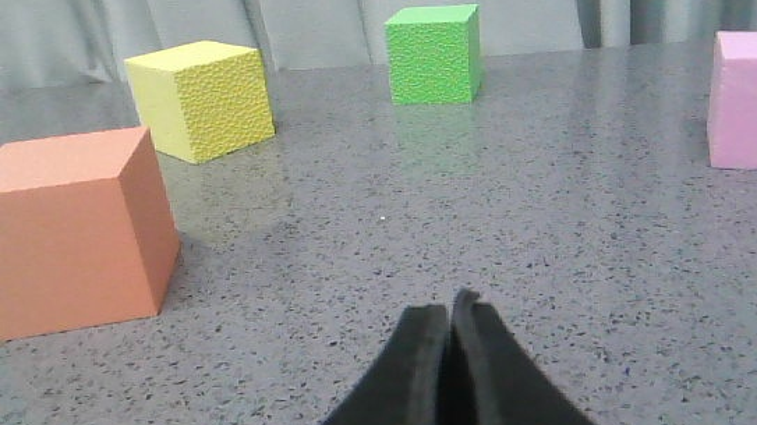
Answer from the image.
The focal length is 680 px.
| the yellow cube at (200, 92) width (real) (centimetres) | 8.3 |
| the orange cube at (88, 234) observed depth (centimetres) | 25.9 |
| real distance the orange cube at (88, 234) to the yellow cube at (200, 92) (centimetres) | 17.8 |
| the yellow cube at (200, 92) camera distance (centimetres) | 41.9 |
